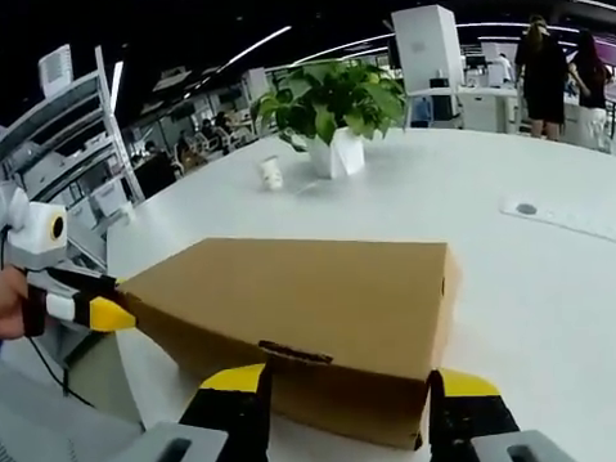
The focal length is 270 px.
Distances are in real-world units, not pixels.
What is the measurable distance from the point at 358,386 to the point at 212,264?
0.523 ft

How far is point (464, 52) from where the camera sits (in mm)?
4458

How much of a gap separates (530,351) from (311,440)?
21.5cm

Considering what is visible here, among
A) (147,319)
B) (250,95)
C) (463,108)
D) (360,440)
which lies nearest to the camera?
(360,440)

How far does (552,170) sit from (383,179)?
1.423 ft

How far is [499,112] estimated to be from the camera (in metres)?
2.27

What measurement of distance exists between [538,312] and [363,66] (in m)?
0.60

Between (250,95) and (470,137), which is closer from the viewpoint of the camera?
(470,137)

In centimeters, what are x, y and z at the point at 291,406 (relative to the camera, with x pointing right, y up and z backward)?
(-1.3, -10.2, -13.7)

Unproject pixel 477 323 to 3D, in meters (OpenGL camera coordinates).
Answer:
(0.169, -0.094, -0.224)

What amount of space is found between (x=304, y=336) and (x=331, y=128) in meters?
0.48

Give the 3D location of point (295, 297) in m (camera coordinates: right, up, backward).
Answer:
(-0.007, -0.036, -0.143)

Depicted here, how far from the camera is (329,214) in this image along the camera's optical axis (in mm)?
521

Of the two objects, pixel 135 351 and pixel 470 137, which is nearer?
pixel 135 351

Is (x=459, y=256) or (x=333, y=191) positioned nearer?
(x=459, y=256)

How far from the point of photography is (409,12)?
12.442ft

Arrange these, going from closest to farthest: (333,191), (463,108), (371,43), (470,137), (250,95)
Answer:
(333,191) < (470,137) < (463,108) < (371,43) < (250,95)

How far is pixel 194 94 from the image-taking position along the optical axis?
550.6cm

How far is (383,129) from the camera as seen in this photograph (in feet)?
2.10

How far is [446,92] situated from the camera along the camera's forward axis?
2.83m

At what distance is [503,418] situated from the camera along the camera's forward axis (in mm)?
49

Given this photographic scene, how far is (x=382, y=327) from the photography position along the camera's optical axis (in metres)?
0.11

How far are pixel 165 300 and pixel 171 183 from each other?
2639 mm
